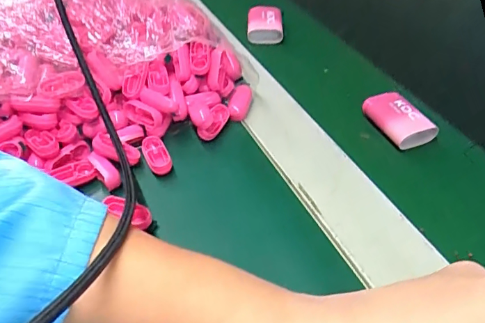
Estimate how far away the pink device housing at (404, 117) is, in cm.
33.9
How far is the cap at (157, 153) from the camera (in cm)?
31.5
